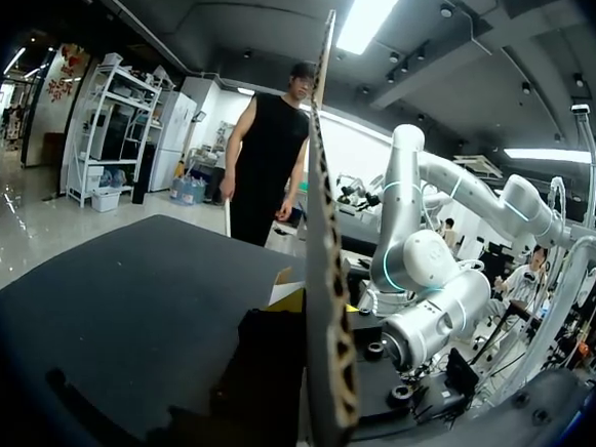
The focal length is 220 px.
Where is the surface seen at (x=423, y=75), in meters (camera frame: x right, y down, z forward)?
(1.696, -2.029, 2.084)

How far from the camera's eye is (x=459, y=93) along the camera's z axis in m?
2.38

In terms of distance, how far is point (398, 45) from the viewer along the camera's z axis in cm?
203.0

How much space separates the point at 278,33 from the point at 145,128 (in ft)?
8.86

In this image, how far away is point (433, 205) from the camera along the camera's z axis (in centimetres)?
131.2

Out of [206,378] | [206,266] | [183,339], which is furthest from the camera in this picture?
[206,266]

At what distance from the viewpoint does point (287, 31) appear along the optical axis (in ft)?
8.17

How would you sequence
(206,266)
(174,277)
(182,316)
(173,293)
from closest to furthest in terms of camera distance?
(182,316), (173,293), (174,277), (206,266)

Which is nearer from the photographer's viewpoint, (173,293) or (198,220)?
(173,293)

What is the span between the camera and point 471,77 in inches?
70.79

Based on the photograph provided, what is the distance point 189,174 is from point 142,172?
1085mm

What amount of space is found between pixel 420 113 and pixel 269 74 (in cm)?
347.1

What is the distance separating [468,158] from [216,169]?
17.467 ft

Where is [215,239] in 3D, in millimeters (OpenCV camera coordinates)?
(-267, 53, 669)

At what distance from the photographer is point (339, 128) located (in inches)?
181.36

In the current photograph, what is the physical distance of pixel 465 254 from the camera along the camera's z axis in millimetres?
2423

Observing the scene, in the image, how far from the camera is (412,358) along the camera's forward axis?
0.23 m

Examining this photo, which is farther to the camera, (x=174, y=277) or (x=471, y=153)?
(x=471, y=153)

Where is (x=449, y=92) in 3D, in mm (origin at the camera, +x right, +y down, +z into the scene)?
(2563, -2212, 2504)

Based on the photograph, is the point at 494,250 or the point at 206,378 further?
the point at 494,250

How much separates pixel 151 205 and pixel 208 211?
1.03 m

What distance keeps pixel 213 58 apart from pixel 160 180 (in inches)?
120.14

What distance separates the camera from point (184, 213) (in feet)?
9.71
